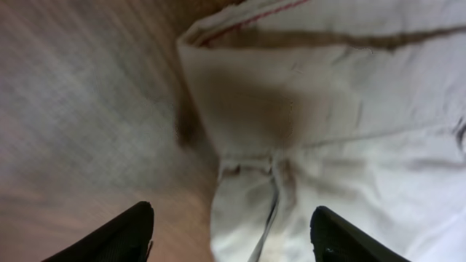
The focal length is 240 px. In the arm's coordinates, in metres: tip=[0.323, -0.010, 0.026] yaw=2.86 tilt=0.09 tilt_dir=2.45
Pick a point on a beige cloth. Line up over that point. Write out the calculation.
Beige cloth: pixel (330, 118)
Spot straight below the gripper: (226, 158)
Error right in the picture ≈ 0.055 m
Error up in the picture ≈ 0.022 m
Picture right, in the arm's axes = (cos(yaw), sin(yaw)) = (cos(2.86), sin(2.86)) = (-0.961, 0.278)
Picture up, in the arm's axes = (-sin(yaw), cos(yaw)) = (-0.278, -0.961)
Move = error right × picture right + error up × picture up = 0.055 × (-0.961, 0.278) + 0.022 × (-0.278, -0.961) = (-0.059, -0.006) m
Goal = tip + move = (0.323, -0.010) + (-0.059, -0.006) = (0.264, -0.016) m
Length of the move = √((-0.059)² + (-0.006)²) = 0.059 m
Lined up before moving (within 0.02 m)? 0.059 ≥ 0.02, so no
